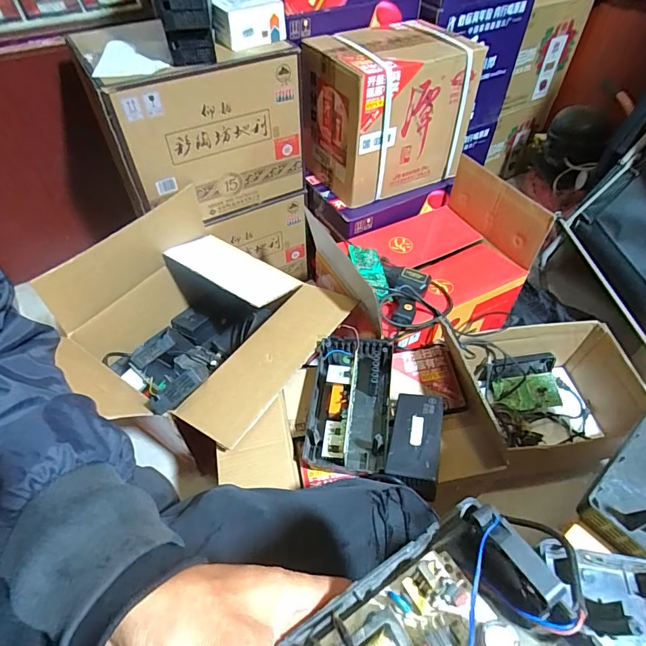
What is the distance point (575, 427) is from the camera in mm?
944

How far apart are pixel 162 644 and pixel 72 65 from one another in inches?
44.67

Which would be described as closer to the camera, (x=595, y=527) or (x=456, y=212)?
(x=595, y=527)

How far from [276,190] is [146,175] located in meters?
0.305

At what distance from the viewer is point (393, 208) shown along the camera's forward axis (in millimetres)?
1022

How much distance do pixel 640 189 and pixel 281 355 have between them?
34.63 inches

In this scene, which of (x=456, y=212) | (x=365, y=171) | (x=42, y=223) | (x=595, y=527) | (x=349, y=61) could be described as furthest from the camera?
(x=42, y=223)

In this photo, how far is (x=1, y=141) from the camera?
42.26 inches

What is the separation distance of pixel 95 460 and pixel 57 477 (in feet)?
0.078

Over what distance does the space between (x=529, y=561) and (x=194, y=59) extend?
862 mm

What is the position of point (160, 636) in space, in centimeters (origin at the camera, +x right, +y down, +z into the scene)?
(-7.2, 14.0, 18.8)

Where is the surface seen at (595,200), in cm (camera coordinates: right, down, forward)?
(66.2, -29.7, 102.1)

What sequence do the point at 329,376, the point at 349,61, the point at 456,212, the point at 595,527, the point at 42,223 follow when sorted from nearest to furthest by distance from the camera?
the point at 595,527
the point at 329,376
the point at 349,61
the point at 456,212
the point at 42,223

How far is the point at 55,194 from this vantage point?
1160 mm

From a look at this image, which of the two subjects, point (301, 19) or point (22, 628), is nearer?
point (22, 628)

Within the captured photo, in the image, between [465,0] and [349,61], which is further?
[465,0]

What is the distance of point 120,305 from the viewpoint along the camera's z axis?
88.1 cm

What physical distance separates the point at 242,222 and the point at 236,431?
1.870 ft

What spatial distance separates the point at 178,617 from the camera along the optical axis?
0.635 feet

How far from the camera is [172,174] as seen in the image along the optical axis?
0.854 metres

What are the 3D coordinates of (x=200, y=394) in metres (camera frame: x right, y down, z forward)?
(-0.210, 0.122, 0.718)

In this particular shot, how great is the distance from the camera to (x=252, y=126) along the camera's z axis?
34.49 inches

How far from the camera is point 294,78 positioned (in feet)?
2.806
